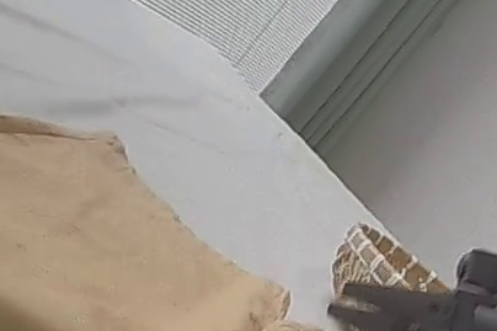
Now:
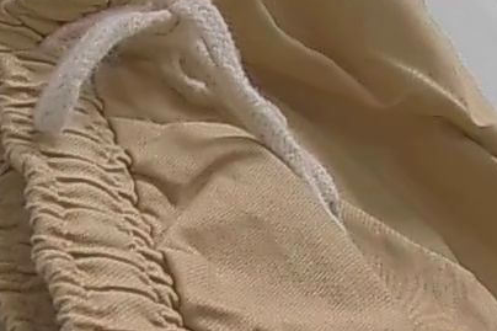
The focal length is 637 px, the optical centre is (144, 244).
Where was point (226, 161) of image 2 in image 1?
out of view
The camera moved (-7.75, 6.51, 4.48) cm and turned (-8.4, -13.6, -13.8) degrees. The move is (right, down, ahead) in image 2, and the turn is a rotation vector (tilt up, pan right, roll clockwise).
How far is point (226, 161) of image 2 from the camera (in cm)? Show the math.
Match in image 1: out of view, so can't triangulate
Estimated depth ≈ 14.7 cm
